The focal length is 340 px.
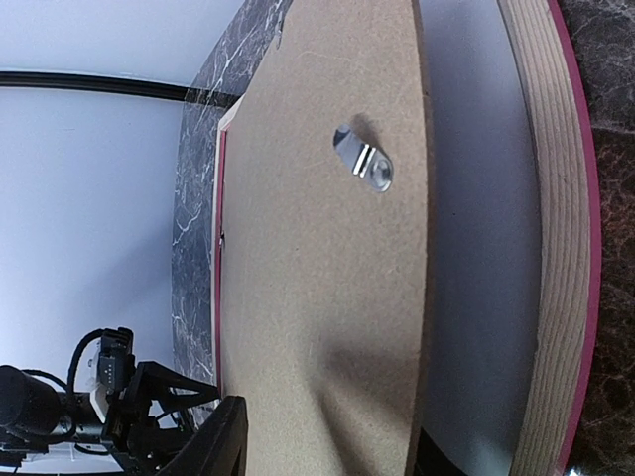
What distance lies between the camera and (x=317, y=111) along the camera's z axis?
4.99 inches

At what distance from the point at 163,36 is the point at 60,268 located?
21.59 inches

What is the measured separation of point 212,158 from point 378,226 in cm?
40.0

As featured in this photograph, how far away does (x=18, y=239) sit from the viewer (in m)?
0.580

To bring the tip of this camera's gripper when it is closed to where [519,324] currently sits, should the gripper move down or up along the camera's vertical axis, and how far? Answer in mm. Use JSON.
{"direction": "up", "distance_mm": 22}

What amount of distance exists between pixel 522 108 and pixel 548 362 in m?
0.087

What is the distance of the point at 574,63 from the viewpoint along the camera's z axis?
77mm

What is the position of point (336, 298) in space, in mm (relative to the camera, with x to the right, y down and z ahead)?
(9, 19, 104)

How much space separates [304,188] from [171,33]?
0.570 m

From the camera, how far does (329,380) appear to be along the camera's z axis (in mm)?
105

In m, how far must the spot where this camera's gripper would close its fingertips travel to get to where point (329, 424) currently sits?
0.016

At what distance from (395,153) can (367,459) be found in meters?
0.081

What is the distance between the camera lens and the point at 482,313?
0.112 m

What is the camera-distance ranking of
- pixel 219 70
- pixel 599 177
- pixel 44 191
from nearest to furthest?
pixel 599 177 → pixel 219 70 → pixel 44 191

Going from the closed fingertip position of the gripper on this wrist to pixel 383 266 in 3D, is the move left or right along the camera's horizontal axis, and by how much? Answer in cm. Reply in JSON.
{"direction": "right", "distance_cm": 1.8}

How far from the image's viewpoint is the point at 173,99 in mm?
758

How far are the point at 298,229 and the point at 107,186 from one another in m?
0.730

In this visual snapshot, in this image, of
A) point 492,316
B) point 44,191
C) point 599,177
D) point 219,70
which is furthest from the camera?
point 44,191

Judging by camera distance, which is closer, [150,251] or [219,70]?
[219,70]

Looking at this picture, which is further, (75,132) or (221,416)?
(75,132)

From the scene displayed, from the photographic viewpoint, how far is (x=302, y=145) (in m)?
0.139

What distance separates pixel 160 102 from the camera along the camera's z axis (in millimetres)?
746

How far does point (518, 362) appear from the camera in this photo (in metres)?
0.097

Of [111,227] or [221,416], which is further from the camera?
[111,227]

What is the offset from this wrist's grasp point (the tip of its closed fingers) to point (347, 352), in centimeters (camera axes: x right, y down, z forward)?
(1.1, -1.9, 0.2)

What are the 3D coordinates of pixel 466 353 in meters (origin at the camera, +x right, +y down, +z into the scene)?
(0.061, 0.044, 0.116)

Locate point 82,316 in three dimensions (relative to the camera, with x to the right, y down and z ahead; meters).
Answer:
(-0.527, 0.183, 0.660)
